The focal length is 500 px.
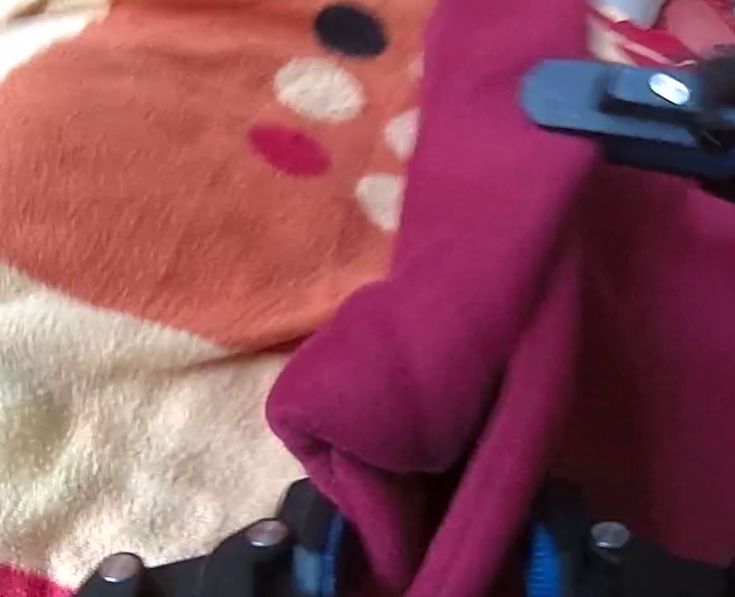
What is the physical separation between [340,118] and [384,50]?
0.045 meters

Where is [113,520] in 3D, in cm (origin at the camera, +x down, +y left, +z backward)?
(5.5, 6.6, -10.6)

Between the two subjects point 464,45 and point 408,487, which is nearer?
point 408,487

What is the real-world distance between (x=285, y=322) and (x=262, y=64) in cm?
11.6

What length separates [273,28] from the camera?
0.196 m

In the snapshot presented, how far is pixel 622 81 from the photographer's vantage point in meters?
0.091

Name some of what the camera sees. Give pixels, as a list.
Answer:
- maroon fleece garment (616, 341)

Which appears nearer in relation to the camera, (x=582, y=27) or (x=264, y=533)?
(x=264, y=533)

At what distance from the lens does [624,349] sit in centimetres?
16.1

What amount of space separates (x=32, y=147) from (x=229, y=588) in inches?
5.78

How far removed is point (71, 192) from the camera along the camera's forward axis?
0.134 m

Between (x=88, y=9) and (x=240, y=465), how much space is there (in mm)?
211

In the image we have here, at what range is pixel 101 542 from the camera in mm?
101

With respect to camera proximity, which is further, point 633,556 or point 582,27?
point 582,27

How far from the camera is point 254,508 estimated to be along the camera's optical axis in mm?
121

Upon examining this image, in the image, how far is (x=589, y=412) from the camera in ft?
0.472

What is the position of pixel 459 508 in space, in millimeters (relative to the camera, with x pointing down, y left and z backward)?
(39, -16, -84)

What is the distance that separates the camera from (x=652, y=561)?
6.2 centimetres
